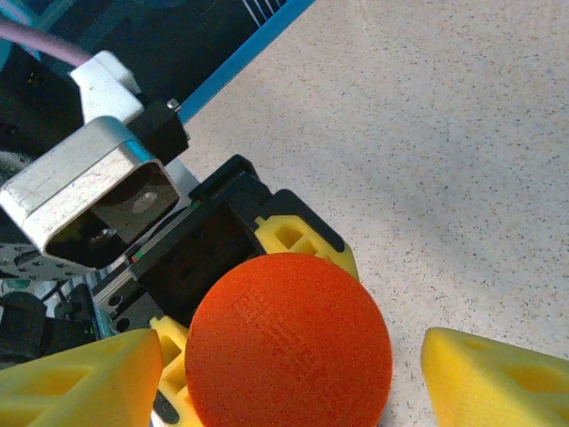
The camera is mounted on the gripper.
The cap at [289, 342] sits 0.5 inches from the gripper's fingertips.
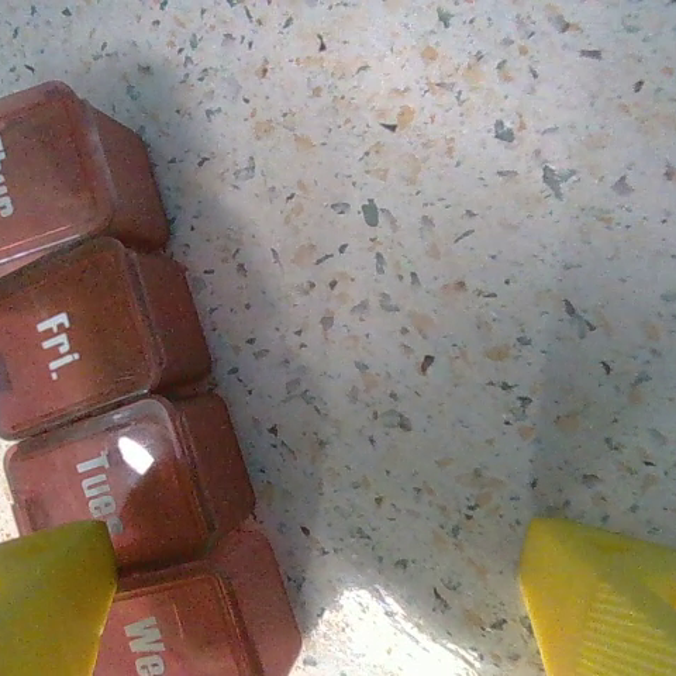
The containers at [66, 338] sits 2.2 inches from the gripper's fingertips.
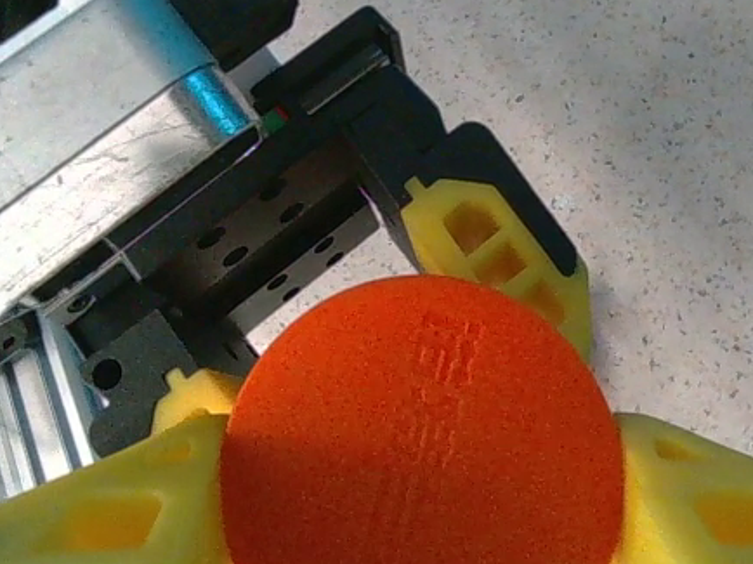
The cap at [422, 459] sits 0.6 inches from the gripper's fingertips.
